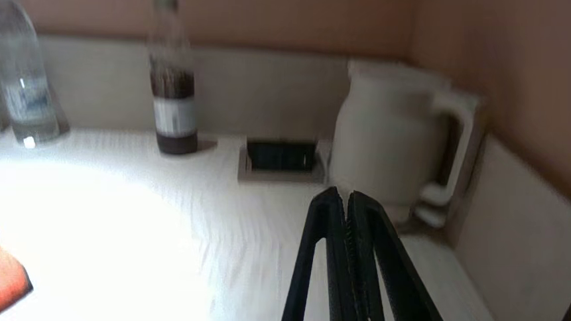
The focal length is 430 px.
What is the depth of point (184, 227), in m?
0.53
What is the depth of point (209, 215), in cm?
55.8
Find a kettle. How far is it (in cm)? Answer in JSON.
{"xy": [388, 151], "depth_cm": 49.5}
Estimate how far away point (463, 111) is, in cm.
44.7
